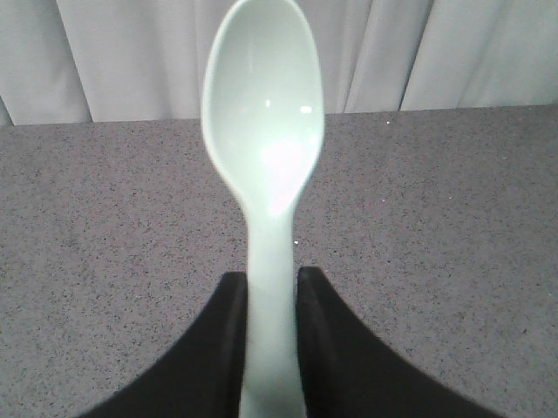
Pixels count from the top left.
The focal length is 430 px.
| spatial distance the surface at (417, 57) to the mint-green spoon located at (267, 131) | 58 cm |
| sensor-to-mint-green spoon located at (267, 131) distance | 15 cm |
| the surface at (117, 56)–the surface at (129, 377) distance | 42 cm |
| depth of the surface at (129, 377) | 41 cm |
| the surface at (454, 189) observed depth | 59 cm |
